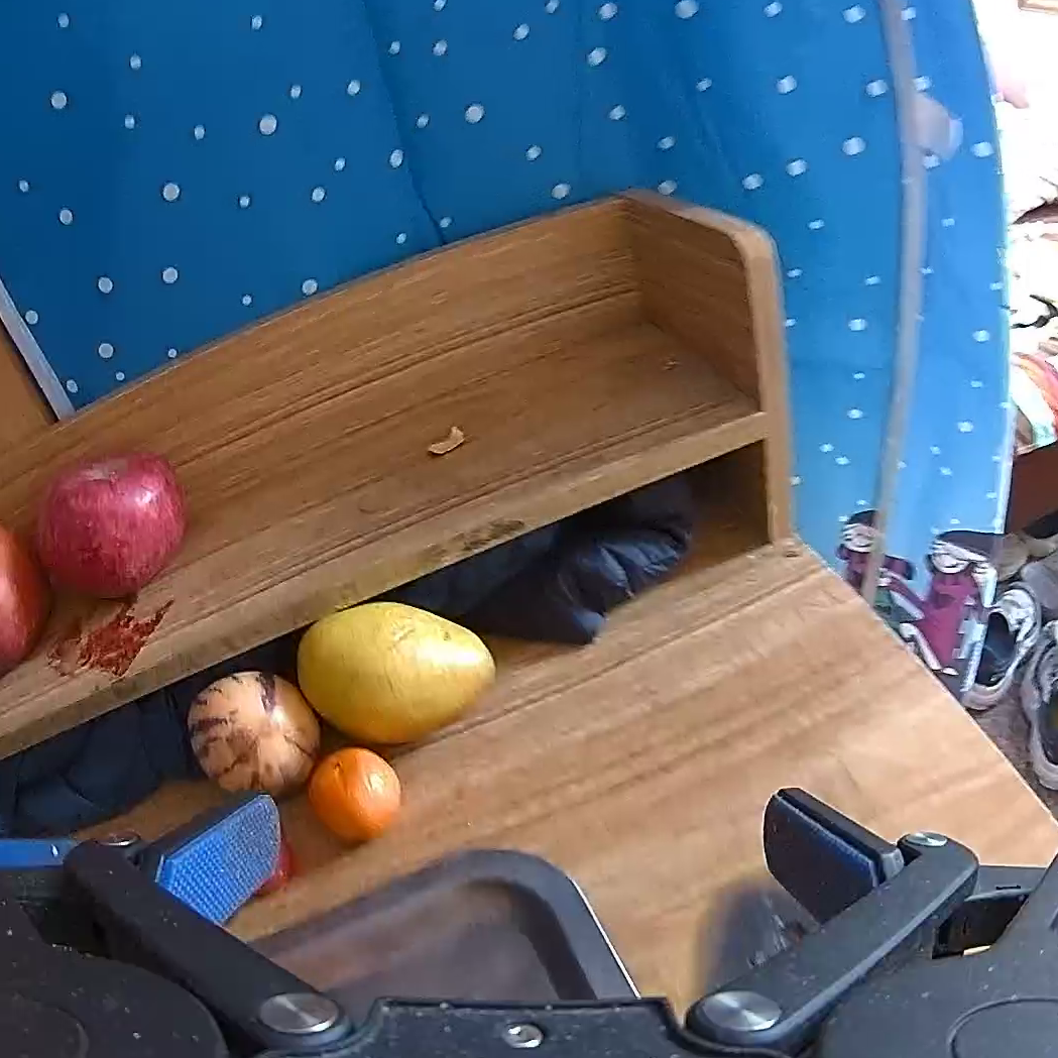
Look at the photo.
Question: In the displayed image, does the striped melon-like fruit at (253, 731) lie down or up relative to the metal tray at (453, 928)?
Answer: Up.

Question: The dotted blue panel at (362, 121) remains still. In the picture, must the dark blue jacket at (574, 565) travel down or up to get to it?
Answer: Up.

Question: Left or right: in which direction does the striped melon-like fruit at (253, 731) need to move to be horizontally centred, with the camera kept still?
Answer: Right.

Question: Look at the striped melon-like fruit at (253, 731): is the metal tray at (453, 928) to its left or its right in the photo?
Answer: Right.

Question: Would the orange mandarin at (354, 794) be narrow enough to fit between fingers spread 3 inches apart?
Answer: Yes.

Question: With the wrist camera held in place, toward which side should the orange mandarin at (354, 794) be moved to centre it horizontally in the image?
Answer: Right.

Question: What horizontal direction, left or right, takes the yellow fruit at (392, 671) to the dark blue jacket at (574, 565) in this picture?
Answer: Right.

